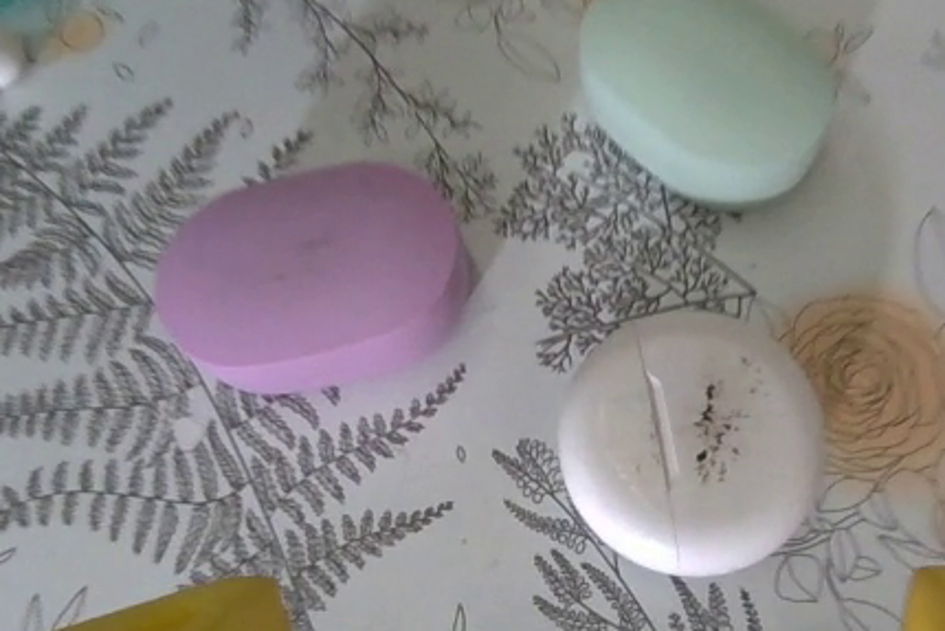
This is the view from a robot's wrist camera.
If the lilac oval case seen at <313, 278> were dragged vertically to the bottom of the photo, would the bottom-left quarter contain it? Format: JSON

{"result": "yes"}

Would nudging the camera leftward bring the lilac oval case seen at <313, 278> closer to the middle of the view? Format: JSON

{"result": "yes"}

